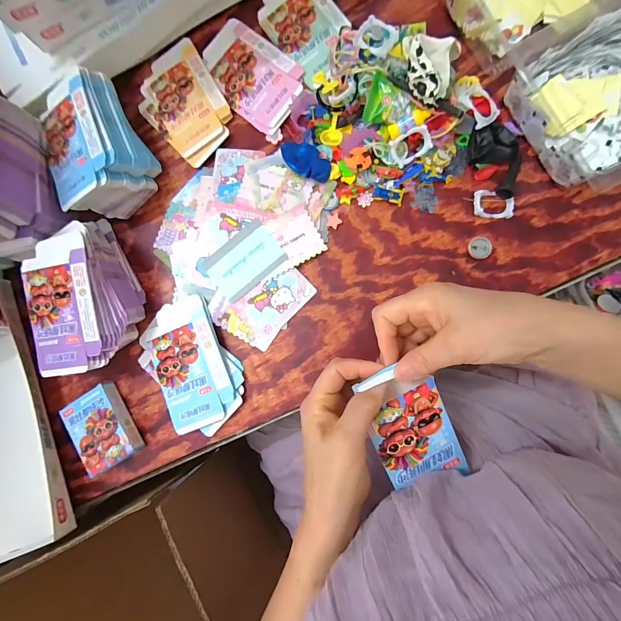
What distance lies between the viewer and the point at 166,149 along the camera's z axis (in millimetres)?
413

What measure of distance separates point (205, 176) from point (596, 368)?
0.429m

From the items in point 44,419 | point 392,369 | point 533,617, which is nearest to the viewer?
point 533,617

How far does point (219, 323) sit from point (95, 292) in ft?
0.444

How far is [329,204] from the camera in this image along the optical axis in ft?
1.227

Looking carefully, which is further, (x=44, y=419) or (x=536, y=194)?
(x=44, y=419)

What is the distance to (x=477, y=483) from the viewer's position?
21.8cm

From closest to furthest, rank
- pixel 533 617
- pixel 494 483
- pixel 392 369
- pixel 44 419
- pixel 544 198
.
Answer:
pixel 533 617, pixel 494 483, pixel 392 369, pixel 544 198, pixel 44 419

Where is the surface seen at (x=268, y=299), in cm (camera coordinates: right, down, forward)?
(-5.1, -1.3, 37.3)

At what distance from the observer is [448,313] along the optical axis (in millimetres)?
224

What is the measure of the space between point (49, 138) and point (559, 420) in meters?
0.665

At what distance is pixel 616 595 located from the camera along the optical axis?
14.4cm

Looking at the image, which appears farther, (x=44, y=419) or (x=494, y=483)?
(x=44, y=419)

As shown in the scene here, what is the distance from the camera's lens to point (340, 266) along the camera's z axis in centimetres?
37.1

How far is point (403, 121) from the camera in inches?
13.57

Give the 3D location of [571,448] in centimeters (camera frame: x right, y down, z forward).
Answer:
(25.8, 13.7, 31.0)

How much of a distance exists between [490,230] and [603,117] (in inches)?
5.27

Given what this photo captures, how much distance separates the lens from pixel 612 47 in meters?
0.298

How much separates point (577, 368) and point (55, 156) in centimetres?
55.7

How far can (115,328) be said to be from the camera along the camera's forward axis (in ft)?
1.149

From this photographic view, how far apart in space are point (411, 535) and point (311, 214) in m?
0.316

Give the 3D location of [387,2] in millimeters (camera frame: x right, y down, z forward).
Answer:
(95, -376, 383)

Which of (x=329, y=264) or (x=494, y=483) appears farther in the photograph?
(x=329, y=264)
